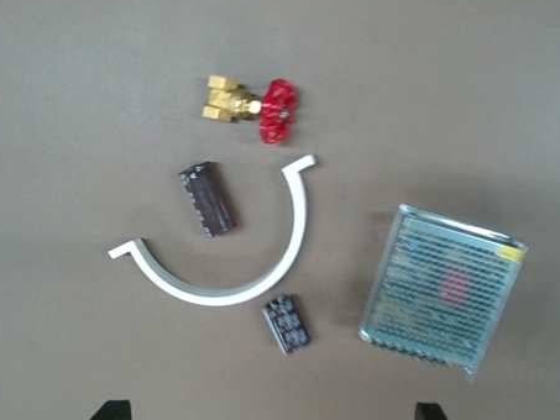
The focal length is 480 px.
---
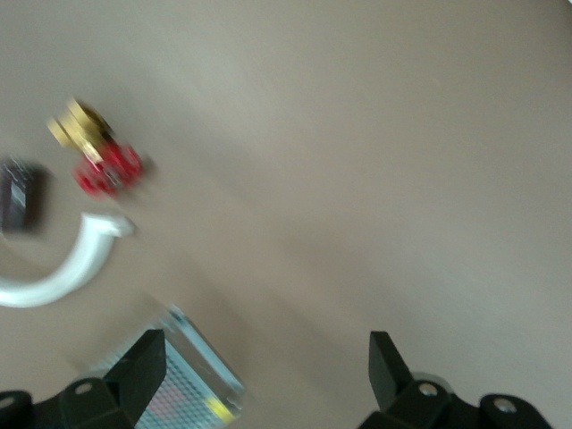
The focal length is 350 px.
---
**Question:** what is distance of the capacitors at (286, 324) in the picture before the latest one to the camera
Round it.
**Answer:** Looks like 43 centimetres.

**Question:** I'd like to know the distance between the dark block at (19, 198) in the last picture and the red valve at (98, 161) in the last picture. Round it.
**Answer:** 9 centimetres

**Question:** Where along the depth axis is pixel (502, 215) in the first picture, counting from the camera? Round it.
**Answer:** Somewhere near 41 centimetres.

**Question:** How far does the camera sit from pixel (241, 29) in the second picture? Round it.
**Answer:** I'd estimate 29 centimetres.

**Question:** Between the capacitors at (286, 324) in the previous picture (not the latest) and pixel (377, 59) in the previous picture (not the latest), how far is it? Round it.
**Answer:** 24 centimetres or so.

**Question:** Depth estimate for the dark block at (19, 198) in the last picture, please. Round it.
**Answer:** I'd estimate 29 centimetres.

